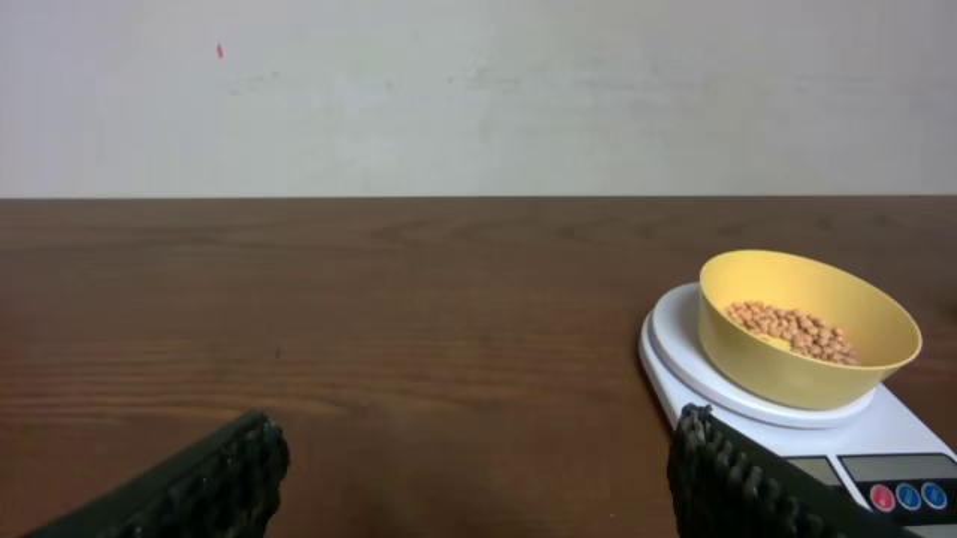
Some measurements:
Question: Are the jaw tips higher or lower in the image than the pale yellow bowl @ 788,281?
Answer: lower

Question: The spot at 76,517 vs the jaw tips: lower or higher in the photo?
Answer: lower

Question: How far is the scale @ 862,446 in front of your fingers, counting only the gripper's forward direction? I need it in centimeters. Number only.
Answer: 13.4

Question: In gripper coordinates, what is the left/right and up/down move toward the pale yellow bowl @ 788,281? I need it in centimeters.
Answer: right 21.6 / down 8.4

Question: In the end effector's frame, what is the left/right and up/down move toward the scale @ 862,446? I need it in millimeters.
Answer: right 219 / down 141

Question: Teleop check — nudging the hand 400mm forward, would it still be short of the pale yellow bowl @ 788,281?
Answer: no

